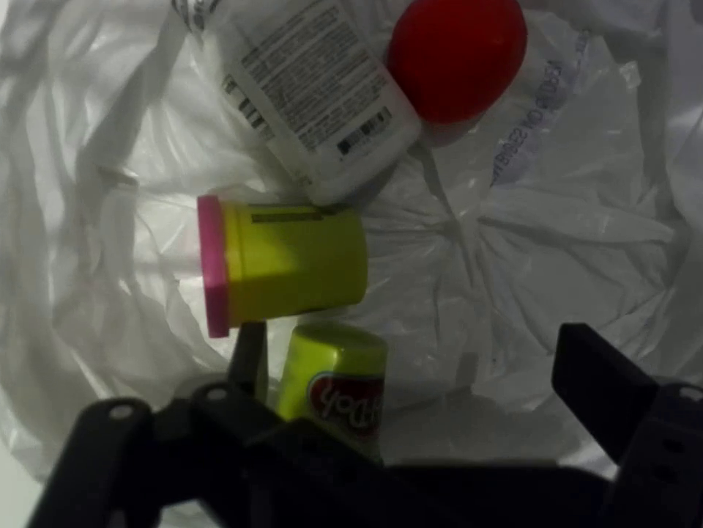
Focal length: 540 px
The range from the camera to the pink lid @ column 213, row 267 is 16.2 centimetres.
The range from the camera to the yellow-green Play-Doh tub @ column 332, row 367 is 18.0 centimetres.
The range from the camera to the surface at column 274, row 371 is 21.4 centimetres.
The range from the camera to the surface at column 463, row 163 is 20.5 centimetres.
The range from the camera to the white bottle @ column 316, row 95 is 15.0 centimetres.
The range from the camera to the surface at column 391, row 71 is 17.3 centimetres.
